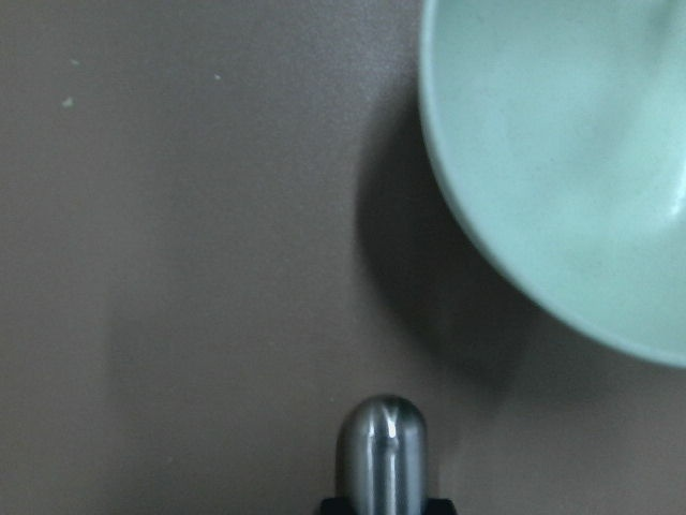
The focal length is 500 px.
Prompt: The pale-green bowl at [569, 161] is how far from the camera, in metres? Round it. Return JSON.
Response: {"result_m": 0.16}

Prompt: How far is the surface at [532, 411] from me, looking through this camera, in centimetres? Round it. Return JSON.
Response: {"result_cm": 16}

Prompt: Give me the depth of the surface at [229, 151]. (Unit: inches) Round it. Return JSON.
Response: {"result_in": 6}

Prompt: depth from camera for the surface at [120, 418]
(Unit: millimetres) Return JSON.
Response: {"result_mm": 156}

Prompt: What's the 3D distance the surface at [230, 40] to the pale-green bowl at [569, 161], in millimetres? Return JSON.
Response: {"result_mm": 116}

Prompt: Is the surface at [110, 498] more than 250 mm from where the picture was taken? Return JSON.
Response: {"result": false}

